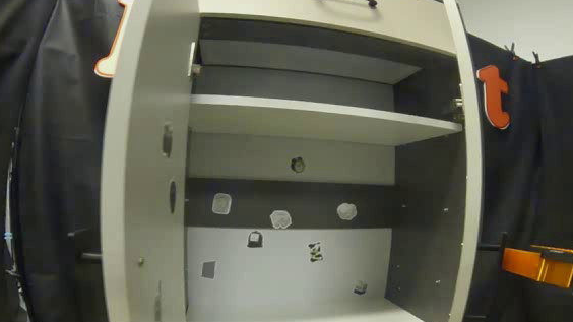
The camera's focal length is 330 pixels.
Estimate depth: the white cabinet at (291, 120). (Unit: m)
0.564 meters

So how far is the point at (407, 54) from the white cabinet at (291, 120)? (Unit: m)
0.271 meters

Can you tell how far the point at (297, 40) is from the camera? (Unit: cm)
54.9 centimeters

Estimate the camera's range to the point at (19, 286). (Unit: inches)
21.1 inches

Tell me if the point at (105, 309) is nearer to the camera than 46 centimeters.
no

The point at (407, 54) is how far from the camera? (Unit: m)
0.562 meters

